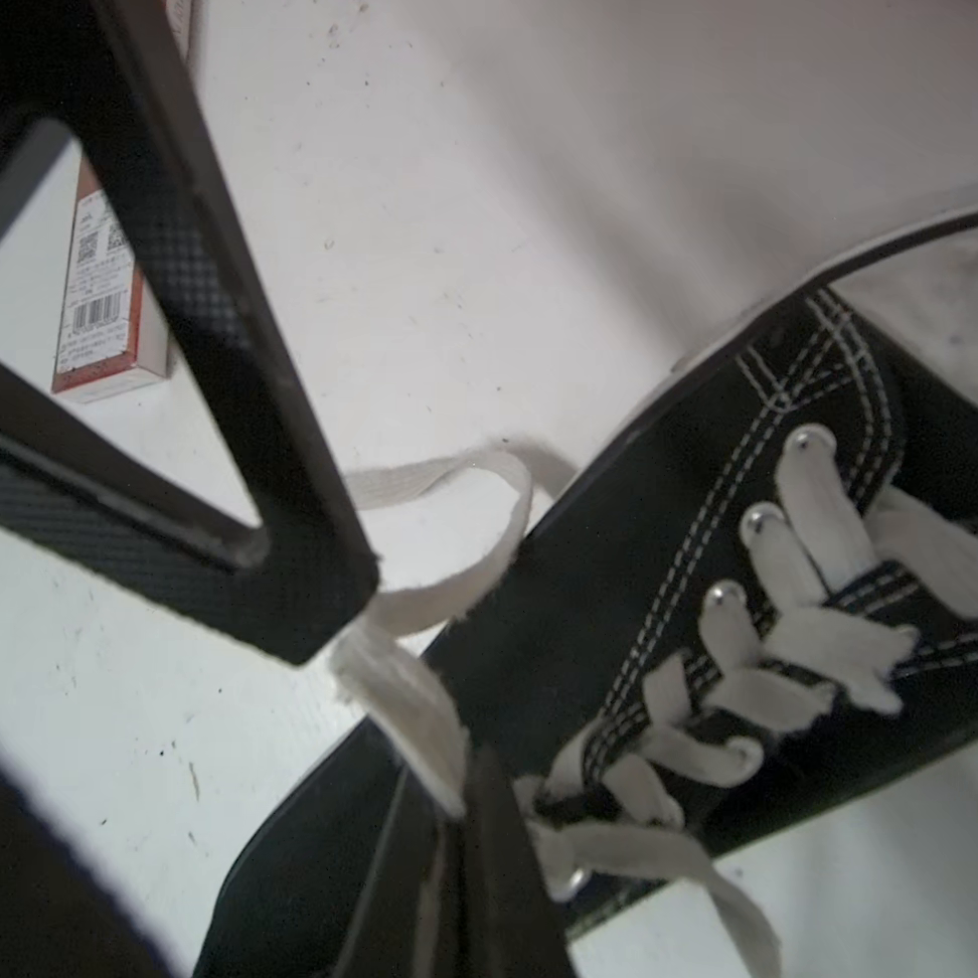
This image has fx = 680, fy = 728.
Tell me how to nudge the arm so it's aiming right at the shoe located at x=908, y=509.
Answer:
Right: 8.1 cm, up: 2.0 cm
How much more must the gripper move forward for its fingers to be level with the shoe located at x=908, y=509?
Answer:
3.6 cm
